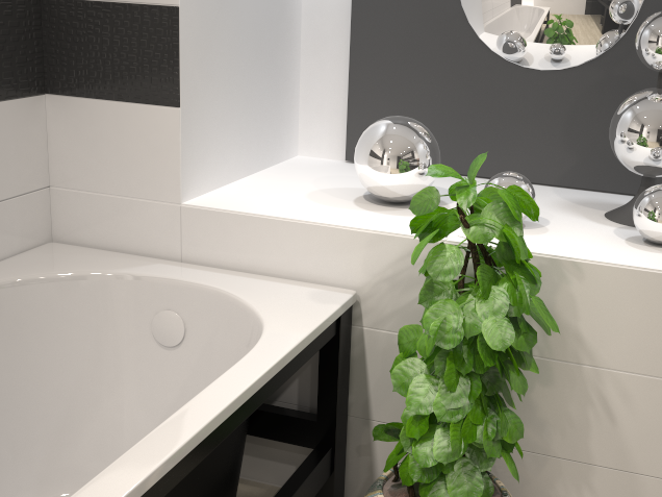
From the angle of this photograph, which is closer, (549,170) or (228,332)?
(228,332)

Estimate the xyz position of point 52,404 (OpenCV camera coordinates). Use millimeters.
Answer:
(-781, 439, 2654)

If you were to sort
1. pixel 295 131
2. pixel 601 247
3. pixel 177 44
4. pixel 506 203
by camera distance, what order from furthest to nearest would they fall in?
pixel 295 131 > pixel 177 44 > pixel 601 247 > pixel 506 203

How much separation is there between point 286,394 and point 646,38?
145cm

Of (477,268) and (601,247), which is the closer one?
(477,268)

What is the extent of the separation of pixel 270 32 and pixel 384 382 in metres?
1.25

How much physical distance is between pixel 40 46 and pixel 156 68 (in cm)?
38

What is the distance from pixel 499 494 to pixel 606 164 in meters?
1.24

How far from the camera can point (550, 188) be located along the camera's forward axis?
3.09 metres

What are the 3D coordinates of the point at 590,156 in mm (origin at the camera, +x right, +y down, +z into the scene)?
(867, -306, 3034)

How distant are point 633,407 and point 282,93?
5.32ft

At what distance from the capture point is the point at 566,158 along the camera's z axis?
3066 mm

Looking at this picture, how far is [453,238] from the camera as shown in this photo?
2455 mm

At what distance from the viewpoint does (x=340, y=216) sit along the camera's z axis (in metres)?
2.63

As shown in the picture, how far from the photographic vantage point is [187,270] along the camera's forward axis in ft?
8.74

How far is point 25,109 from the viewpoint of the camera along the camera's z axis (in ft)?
8.88

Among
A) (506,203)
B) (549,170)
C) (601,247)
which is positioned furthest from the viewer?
(549,170)

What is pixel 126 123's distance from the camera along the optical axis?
2698 mm

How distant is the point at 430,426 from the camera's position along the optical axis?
7.16 ft

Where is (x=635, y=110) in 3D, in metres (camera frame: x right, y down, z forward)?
(0.86, -0.39, 2.57)

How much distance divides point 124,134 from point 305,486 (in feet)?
3.69

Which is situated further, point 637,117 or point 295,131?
point 295,131

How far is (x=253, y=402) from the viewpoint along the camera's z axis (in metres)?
2.03
